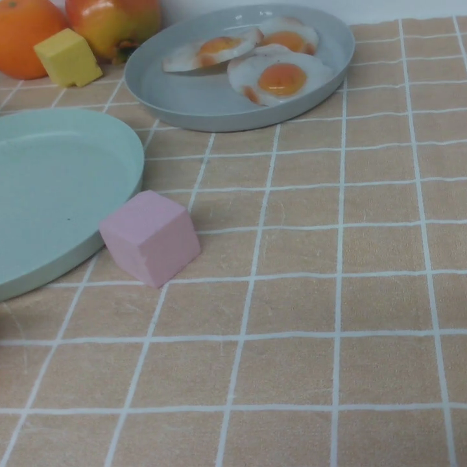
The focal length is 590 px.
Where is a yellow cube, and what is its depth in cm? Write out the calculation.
Location: (63, 50)
Endpoints: (48, 72), (90, 48)
Size in pixels = √((90 − 48)² + (72 − 48)²) = 48 px
Physical size ≈ 3.9 cm
Distance = focal length × physical size ÷ size in pixels = 590 × 3.9 ÷ 48 = 47.9 cm
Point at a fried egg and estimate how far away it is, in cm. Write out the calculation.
Location: (201, 54)
Endpoints: (162, 63), (261, 40)
Size in pixels = √((261 − 162)² + (63 − 40)²) = 102 px
Physical size ≈ 8.9 cm
Distance = focal length × physical size ÷ size in pixels = 590 × 8.9 ÷ 102 = 51.5 cm
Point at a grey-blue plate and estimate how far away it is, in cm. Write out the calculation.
Location: (192, 99)
Endpoints: (130, 90), (355, 45)
Size in pixels = √((355 − 130)² + (90 − 45)²) = 229 px
Physical size ≈ 18.3 cm
Distance = focal length × physical size ÷ size in pixels = 590 × 18.3 ÷ 229 = 47.1 cm
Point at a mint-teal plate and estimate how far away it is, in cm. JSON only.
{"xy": [2, 195], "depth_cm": 39.9}
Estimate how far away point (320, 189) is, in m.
0.374
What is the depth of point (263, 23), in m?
0.532
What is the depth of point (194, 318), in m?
0.307
